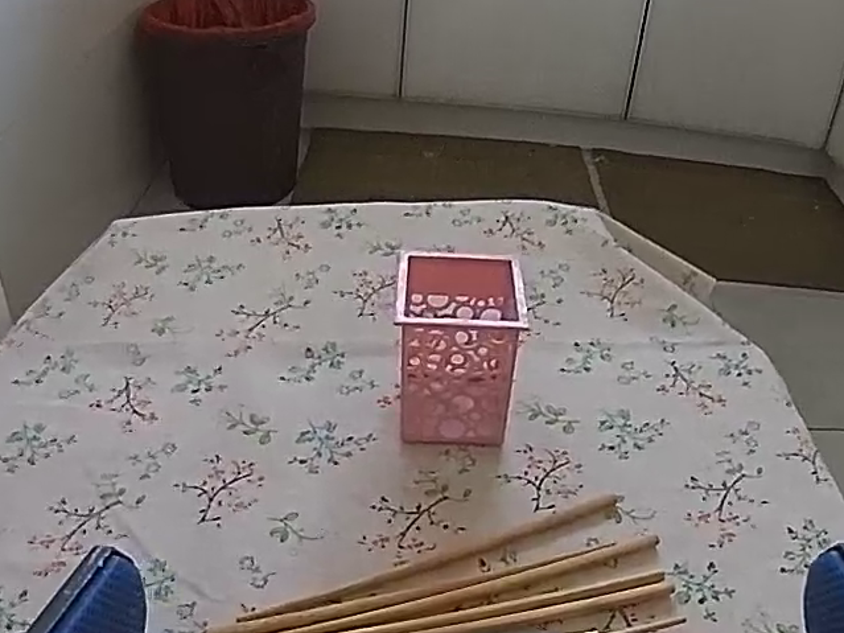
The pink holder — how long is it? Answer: 12.3 cm.
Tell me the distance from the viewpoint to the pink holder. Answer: 48.8 cm.
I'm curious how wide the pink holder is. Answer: 7.0 cm.
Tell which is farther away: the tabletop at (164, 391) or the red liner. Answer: The red liner.
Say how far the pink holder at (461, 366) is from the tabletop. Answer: 21.5 cm.
